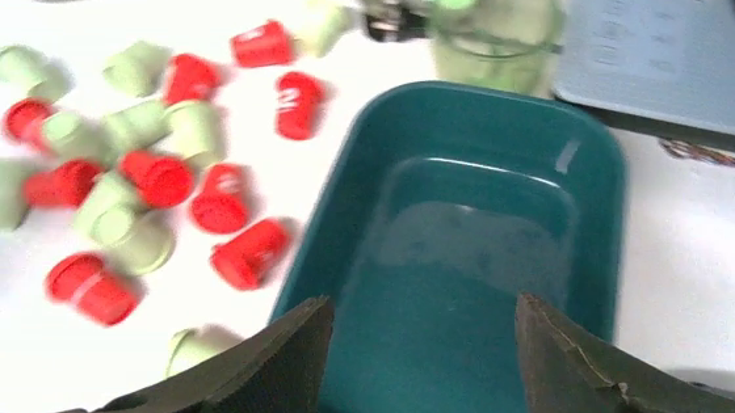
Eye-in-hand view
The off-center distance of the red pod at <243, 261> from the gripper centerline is 102 millimeters left.
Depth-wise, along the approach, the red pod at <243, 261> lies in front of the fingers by 109 millimeters.
